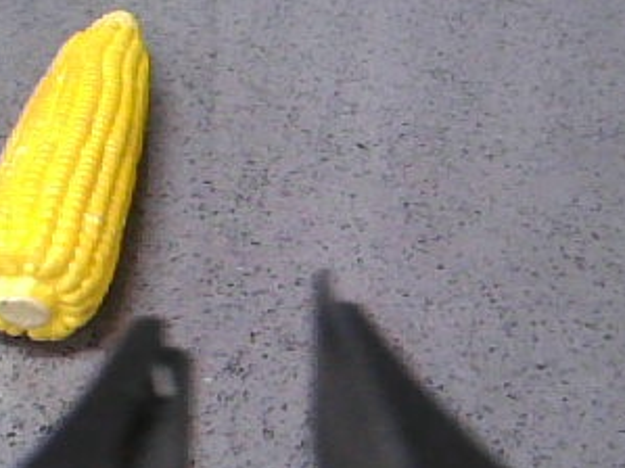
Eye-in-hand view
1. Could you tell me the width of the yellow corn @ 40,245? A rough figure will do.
2 inches
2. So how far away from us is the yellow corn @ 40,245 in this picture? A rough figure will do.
13 inches
